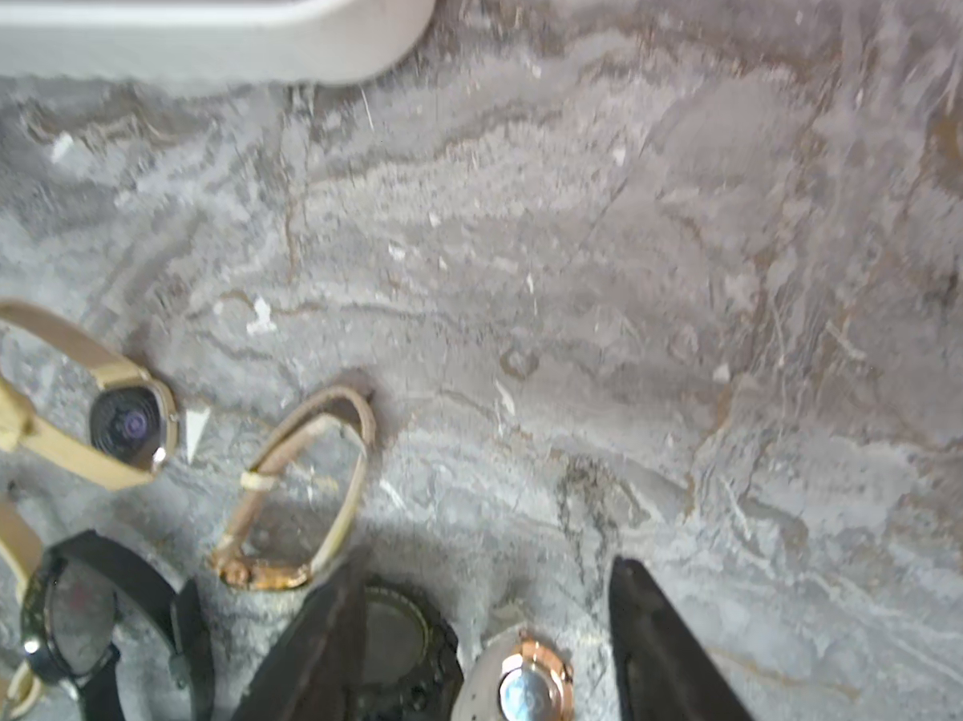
Operator: Pulling the tan-strapped watch at <132, 422> toward the side edge of the photo it's farthest from: right or left?
Robot: right
Operator: Is the round-dial watch at <89, 569> neither left of the centre nor in the exact middle of the photo?
Robot: no
Operator: After mirroring the image top-to-bottom, is the round-dial watch at <89, 569> on the left or right side?
Robot: left
